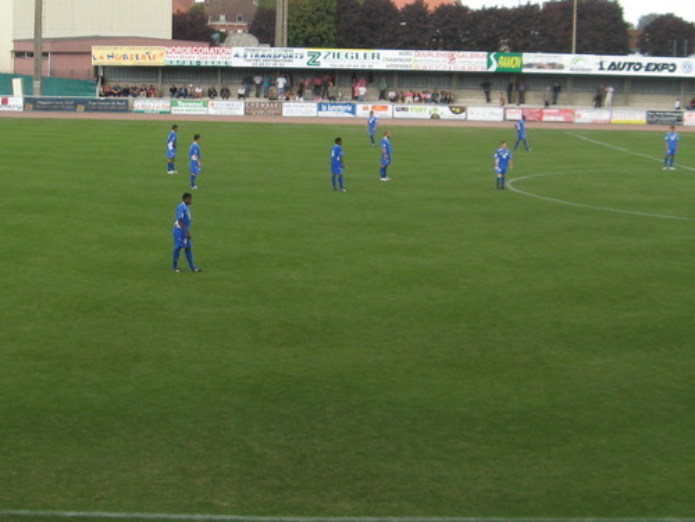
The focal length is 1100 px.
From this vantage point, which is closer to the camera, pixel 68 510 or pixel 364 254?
pixel 68 510

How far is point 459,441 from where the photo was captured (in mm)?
13816

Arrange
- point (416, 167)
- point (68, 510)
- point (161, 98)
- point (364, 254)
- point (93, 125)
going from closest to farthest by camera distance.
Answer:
point (68, 510) → point (364, 254) → point (416, 167) → point (93, 125) → point (161, 98)

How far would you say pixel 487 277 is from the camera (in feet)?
74.6

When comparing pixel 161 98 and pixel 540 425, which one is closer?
pixel 540 425

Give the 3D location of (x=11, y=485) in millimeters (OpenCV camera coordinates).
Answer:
(-3656, 2436, 11927)

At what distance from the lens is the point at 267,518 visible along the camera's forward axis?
1146 centimetres

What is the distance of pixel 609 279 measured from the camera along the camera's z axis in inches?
907

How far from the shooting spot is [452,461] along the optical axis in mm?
13199

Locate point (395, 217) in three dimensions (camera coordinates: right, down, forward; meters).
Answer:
(1.28, -1.18, 29.97)

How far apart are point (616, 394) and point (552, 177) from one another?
25.4 metres

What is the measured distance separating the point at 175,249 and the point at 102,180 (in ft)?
49.0

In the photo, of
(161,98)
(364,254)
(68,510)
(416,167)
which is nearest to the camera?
(68,510)

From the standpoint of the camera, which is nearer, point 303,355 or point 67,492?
point 67,492

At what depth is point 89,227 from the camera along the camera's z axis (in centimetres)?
2695

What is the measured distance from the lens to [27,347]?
16859 mm

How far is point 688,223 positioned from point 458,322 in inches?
542

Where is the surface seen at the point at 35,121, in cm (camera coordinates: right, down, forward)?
(-1811, -803, 6217)

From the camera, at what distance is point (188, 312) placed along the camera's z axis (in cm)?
1920

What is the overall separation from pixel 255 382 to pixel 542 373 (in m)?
4.21

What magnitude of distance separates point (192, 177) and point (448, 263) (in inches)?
453

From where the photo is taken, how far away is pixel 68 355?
54.1 ft

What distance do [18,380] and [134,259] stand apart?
827cm
